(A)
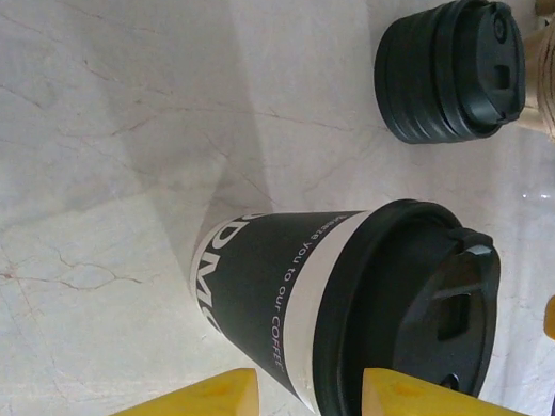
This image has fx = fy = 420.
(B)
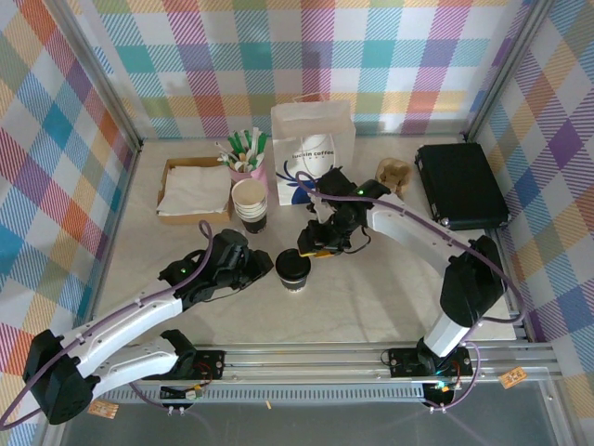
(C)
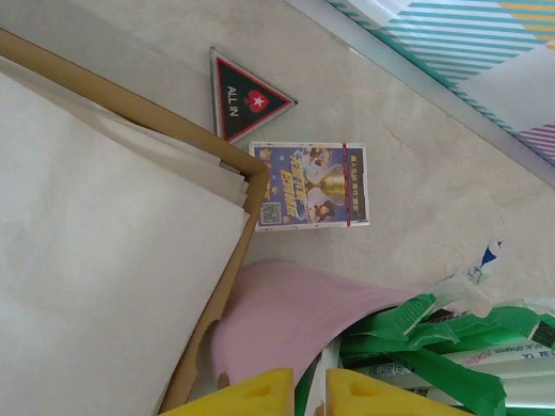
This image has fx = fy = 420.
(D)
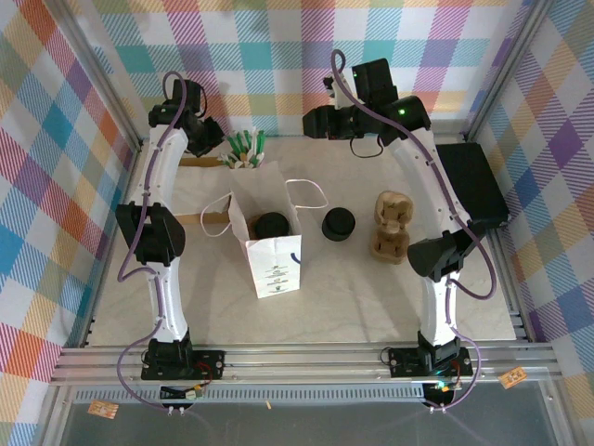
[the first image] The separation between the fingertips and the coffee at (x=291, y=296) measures 0.043 meters.
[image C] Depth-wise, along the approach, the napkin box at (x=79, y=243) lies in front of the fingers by 0.135 meters.
